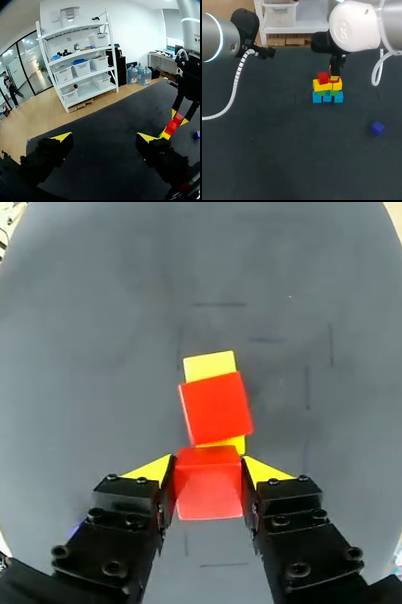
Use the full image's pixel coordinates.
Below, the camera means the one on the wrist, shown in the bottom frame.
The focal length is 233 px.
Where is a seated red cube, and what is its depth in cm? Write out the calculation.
Pixel: (212, 407)
Edges: (208, 377), (224, 442)
Span in the image = sqrt((224 - 208)^2 + (442 - 377)^2) = 67 px
Actual span ≈ 3.1 cm
Distance = focal length * actual span / span in the image = 233 * 3.1 / 67 = 10.8 cm
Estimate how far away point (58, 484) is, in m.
0.21
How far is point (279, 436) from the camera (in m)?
0.23
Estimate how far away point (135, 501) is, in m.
0.07
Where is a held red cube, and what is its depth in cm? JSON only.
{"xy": [208, 490], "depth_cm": 9.4}
